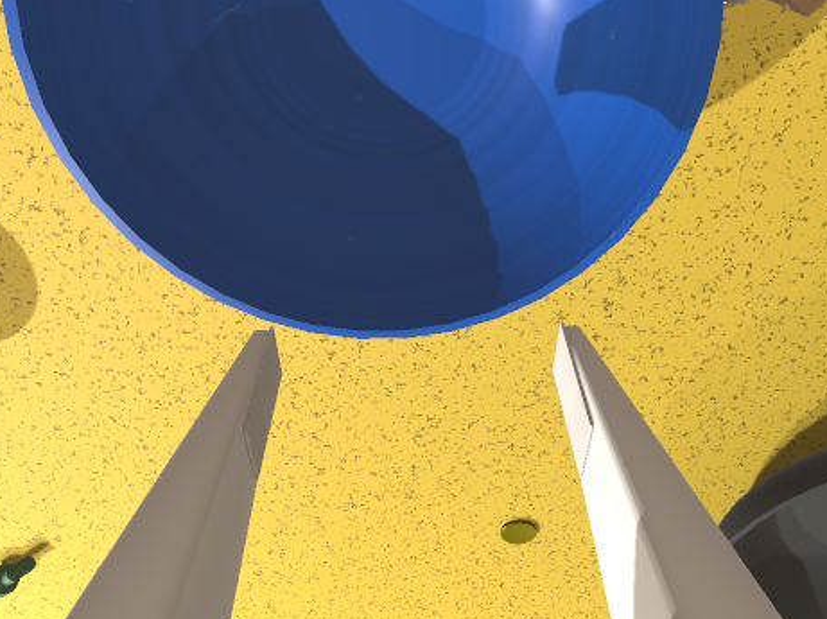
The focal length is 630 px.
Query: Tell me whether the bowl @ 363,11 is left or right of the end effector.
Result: Left.
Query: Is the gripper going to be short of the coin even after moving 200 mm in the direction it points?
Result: No.
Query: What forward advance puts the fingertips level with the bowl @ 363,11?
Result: About 78 mm.
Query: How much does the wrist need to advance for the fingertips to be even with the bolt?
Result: About 64 mm.
